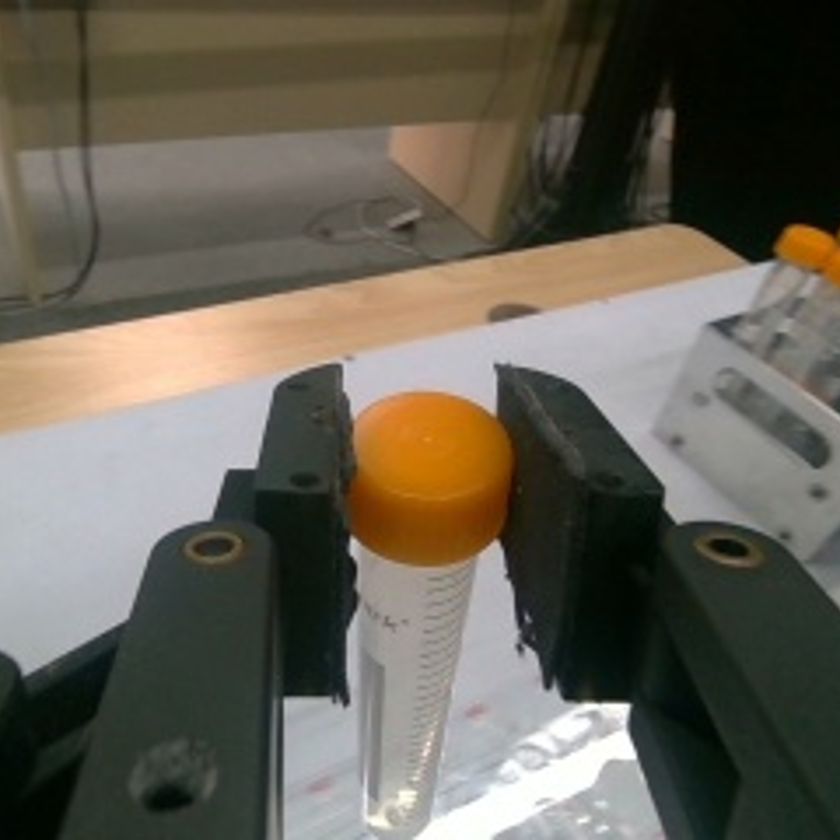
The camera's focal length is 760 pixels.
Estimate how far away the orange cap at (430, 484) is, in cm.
9.1
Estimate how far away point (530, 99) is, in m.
1.763
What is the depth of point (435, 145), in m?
2.157
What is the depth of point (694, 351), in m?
0.381
